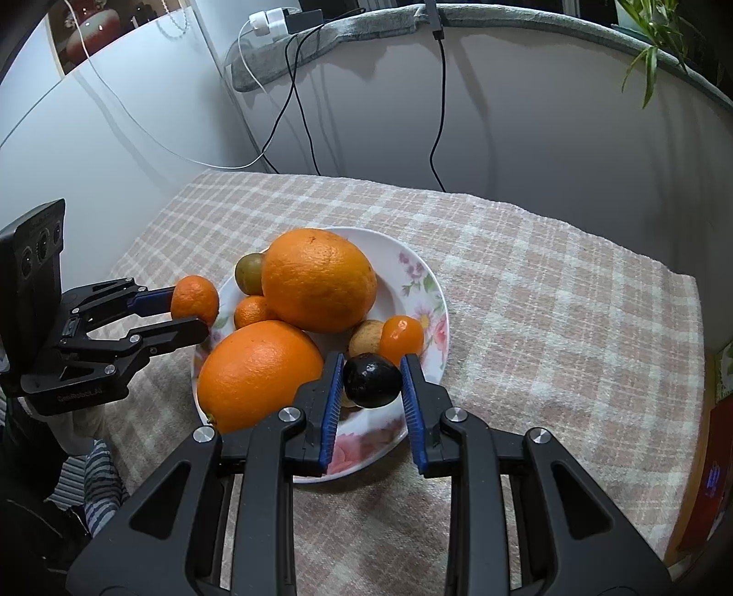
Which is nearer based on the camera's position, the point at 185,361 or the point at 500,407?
the point at 500,407

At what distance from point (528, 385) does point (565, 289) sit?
0.083 metres

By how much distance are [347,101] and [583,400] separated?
48.5 centimetres

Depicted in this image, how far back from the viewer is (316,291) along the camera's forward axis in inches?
5.59

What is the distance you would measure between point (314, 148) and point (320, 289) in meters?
0.479

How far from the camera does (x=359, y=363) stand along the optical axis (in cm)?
11.9

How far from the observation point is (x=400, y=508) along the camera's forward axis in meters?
0.119

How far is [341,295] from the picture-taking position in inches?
5.79

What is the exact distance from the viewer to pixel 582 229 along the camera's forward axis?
1.083ft

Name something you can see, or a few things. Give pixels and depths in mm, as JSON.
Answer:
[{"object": "mandarin", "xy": [194, 300], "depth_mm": 154}, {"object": "small orange kumquat", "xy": [402, 337], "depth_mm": 142}, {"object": "tan fruit", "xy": [367, 337], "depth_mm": 158}, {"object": "flowered white plate", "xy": [426, 284], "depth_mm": 169}, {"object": "small dark plum", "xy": [371, 383], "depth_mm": 113}]

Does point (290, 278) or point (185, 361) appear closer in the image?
point (290, 278)

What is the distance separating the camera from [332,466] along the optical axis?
119 mm

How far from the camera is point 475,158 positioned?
1.186 feet

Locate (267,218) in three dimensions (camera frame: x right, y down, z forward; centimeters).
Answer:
(-11.9, -8.3, 30.8)

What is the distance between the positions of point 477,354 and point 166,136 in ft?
2.077

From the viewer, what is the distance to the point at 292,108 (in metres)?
0.449

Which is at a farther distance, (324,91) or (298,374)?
(324,91)

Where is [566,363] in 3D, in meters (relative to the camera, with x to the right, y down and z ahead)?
(0.128, 0.048, 0.146)
